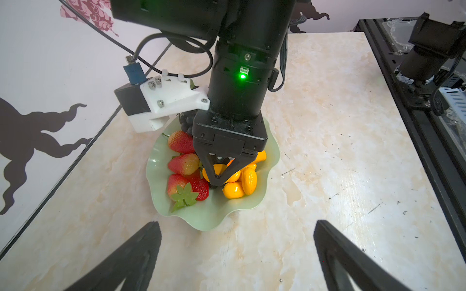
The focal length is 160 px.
Operator: Where does the bowl at pixel [156, 161] sit laterally compared with the fingertips in mm?
Robot: Left 140mm
Operator: How much more forward travel do the fingers need to be level with the bowl at pixel [156, 161] in mm?
Robot: 186mm
